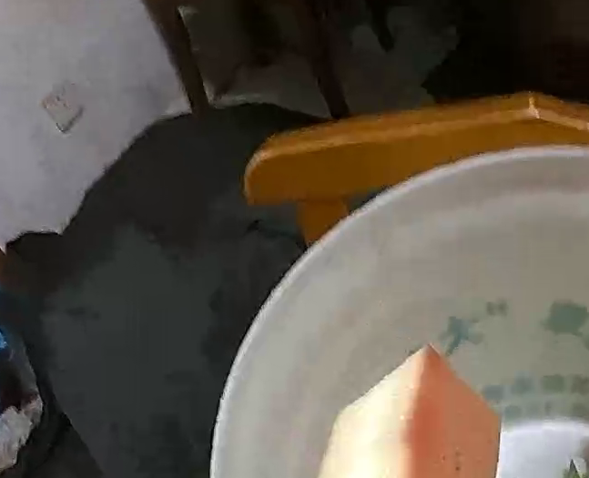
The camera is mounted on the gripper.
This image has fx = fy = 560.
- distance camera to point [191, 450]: 66.4 centimeters
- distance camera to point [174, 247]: 82.9 centimeters
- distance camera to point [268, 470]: 18.7 centimeters
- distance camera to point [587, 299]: 26.0 centimeters
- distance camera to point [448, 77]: 98.7 centimeters
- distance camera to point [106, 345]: 75.8 centimeters
